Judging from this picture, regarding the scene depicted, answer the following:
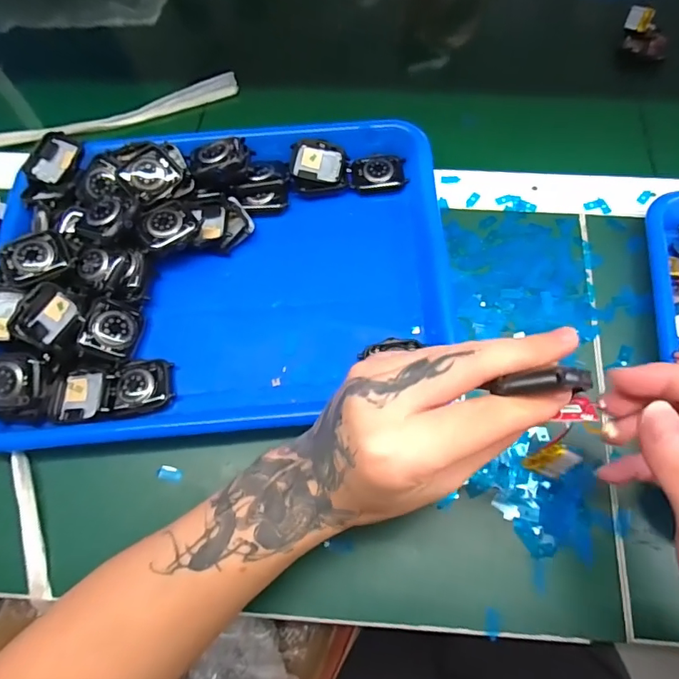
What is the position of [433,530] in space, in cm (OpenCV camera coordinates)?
(6.2, 12.2, 30.1)

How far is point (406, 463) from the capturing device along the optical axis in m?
0.18

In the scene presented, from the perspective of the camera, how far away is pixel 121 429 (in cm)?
33.6

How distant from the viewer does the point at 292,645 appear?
0.88 meters

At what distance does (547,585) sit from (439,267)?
0.701ft

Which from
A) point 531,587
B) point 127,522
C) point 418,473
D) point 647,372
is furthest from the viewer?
point 127,522

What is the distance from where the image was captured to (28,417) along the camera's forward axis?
0.34 meters

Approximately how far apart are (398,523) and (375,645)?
0.25 m

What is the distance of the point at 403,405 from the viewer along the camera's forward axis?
0.606 ft

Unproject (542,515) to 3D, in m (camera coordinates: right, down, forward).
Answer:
(0.129, 0.111, 0.288)

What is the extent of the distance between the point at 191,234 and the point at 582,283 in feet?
0.99

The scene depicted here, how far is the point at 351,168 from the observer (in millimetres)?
391

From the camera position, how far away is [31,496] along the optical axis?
0.33 meters

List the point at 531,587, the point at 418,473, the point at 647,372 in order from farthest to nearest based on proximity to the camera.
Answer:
the point at 531,587
the point at 647,372
the point at 418,473

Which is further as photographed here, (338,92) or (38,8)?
(338,92)

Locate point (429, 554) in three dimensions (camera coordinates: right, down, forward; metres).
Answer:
(0.058, 0.136, 0.297)

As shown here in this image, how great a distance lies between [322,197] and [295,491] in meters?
0.25

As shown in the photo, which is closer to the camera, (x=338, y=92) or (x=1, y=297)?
(x=1, y=297)

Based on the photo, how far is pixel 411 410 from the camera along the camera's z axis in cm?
18.4

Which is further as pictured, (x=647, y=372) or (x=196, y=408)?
(x=196, y=408)

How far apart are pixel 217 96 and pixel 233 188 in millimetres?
133

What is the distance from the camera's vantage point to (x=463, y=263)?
359 mm

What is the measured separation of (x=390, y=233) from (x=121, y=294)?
20.5cm
